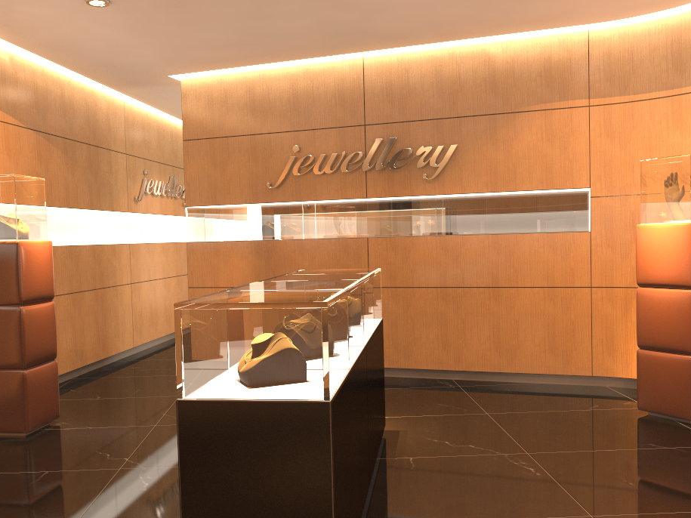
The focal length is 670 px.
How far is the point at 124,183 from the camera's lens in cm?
846

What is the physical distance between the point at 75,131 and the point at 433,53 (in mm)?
3954

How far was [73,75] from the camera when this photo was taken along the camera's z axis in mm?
7315

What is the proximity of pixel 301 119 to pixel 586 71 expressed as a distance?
9.26 ft

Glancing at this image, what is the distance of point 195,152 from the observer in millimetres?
7495

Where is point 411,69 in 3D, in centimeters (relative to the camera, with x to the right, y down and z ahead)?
(66, -189, 670)

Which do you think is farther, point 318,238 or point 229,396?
point 318,238

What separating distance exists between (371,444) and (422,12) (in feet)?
11.8

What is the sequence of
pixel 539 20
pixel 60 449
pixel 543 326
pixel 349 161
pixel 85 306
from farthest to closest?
pixel 85 306 → pixel 349 161 → pixel 543 326 → pixel 539 20 → pixel 60 449

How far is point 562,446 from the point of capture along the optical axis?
4.56 meters

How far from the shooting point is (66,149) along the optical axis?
23.4 feet

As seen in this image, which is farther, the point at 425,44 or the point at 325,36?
the point at 425,44

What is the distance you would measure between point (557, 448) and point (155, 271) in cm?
641

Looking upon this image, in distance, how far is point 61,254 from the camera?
699 centimetres

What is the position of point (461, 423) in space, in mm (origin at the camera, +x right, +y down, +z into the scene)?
(888, 1269, 5159)

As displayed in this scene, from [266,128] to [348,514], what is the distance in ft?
16.7

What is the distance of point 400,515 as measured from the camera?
349 cm

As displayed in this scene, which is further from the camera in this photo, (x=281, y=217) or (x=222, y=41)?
(x=281, y=217)

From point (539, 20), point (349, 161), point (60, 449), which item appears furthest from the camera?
point (349, 161)

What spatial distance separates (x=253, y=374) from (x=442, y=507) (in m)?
1.64

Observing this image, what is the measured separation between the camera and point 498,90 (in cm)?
644

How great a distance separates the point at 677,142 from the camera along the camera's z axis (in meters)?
5.82

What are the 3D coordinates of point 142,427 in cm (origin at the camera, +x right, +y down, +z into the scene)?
(-161, 133, 526)
